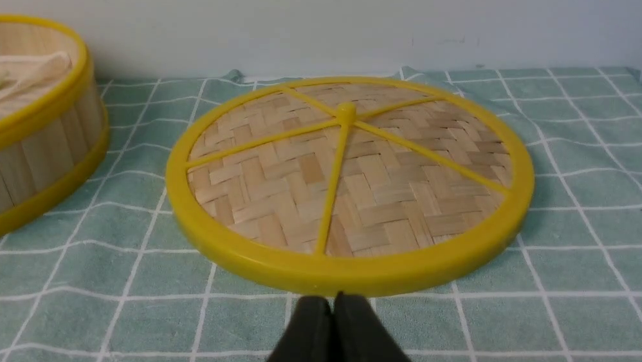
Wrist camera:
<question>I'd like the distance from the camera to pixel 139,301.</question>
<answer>Approximately 32.6 cm.</answer>
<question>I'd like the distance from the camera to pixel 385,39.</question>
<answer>Approximately 54.9 cm.</answer>
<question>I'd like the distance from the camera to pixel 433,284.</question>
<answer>Approximately 32.7 cm.</answer>
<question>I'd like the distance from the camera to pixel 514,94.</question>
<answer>Approximately 51.8 cm.</answer>
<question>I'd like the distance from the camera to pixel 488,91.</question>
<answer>Approximately 52.5 cm.</answer>
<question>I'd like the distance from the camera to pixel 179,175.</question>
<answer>Approximately 40.1 cm.</answer>
